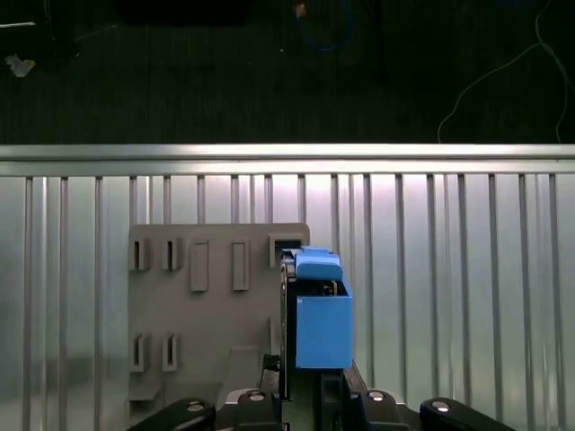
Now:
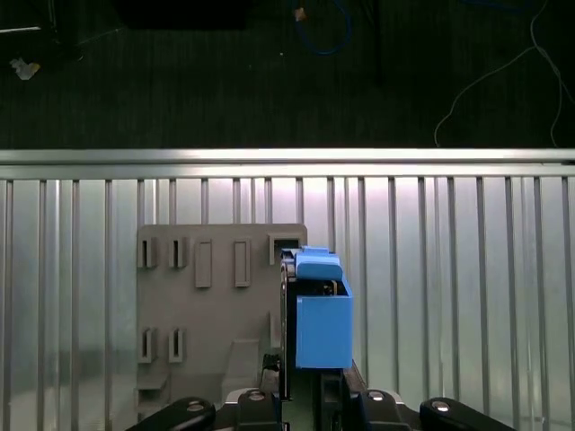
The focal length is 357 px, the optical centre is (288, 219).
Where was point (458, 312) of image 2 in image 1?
[469, 316]
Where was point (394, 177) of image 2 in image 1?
[402, 174]
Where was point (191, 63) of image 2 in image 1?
[190, 60]
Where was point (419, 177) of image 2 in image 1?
[427, 174]
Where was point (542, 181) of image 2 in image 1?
[557, 179]
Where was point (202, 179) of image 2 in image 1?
[198, 176]
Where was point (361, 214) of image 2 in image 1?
[367, 213]
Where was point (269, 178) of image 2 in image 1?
[270, 175]
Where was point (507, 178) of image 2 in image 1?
[521, 175]
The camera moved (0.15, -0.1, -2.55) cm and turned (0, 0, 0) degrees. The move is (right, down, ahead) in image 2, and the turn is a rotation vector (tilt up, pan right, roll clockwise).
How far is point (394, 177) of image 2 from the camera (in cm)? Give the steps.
Match in image 1: (402, 174)
Lens distortion: small
With the camera's turn undone = (402, 174) rotated by (0, 0, 0) degrees = (402, 174)
Parallax in x = 402 − 394 = 8 px, too small to triangulate
Estimated depth ≈ 46.0 cm
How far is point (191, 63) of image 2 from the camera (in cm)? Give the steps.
Match in image 1: (190, 60)
Lens distortion: small
With the camera's turn undone = (190, 60) rotated by (0, 0, 0) degrees = (190, 60)
Parallax in y = 60 − 63 = -3 px, too small to triangulate
Estimated depth ≈ 125.0 cm
